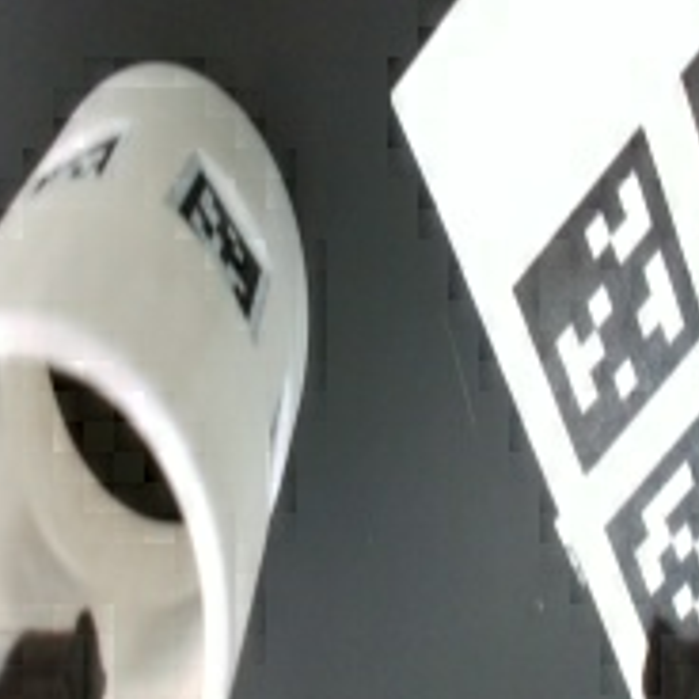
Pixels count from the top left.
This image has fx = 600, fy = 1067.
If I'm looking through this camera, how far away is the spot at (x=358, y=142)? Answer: 7.4 inches
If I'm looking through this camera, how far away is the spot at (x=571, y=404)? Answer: 8.2 inches
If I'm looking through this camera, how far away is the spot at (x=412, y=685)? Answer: 8.7 inches
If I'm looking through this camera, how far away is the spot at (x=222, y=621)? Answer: 3.9 inches
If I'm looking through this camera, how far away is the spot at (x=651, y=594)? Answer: 8.7 inches
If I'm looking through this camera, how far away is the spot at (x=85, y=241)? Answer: 4.3 inches
